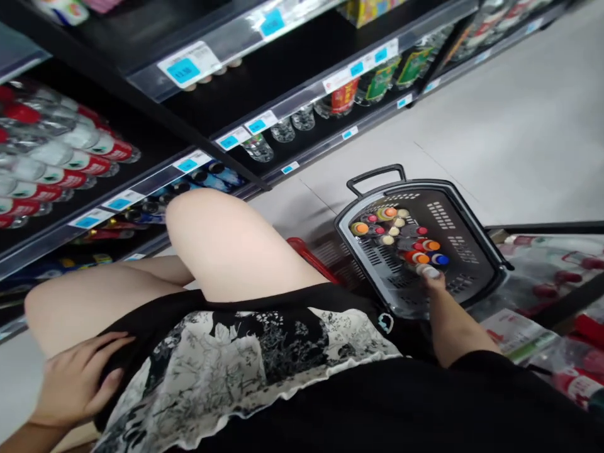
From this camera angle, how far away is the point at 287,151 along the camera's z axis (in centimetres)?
83.9

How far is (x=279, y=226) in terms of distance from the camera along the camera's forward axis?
0.958m

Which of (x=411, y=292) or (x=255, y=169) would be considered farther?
(x=255, y=169)

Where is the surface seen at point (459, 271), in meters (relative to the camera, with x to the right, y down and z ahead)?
(0.552, 0.212, 0.638)

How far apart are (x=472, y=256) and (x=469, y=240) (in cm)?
8.2

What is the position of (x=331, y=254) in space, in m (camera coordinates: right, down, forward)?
(0.140, 0.168, 0.910)

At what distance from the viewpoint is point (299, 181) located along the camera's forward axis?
3.088 ft

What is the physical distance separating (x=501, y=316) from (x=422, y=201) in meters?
0.451

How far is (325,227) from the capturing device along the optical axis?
2.978ft

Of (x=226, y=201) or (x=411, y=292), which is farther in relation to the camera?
(x=411, y=292)

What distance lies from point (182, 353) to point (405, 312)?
1.681 ft

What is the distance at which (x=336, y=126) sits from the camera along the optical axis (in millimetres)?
810

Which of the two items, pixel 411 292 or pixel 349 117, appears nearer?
pixel 411 292

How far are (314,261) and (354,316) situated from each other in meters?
0.446

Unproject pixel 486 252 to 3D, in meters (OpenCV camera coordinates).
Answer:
(0.528, 0.098, 0.510)

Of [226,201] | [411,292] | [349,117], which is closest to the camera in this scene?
[226,201]

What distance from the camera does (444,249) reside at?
67.3 centimetres

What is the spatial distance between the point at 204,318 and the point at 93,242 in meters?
0.842

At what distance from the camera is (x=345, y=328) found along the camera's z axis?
314mm

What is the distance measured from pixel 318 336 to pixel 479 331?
0.974 feet

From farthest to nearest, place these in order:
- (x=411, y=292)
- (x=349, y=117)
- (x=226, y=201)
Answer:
(x=349, y=117) > (x=411, y=292) > (x=226, y=201)

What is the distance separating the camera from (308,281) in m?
0.348

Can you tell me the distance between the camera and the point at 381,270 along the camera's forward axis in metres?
0.858
